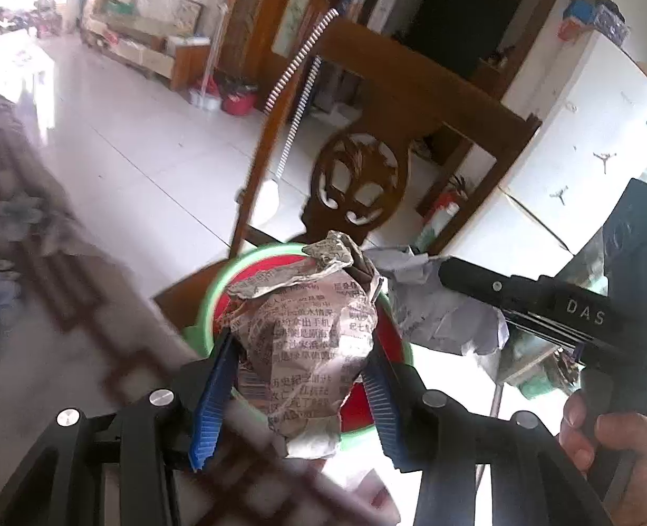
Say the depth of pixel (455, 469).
~5.3 centimeters.
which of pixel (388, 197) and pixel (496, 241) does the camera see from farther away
Pixel (496, 241).
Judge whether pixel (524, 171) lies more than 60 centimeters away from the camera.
Yes.
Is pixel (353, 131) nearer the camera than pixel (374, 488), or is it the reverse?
Pixel (374, 488).
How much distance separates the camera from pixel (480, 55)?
~255.6 centimeters.
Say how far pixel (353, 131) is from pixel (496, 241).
~103.2 centimeters.
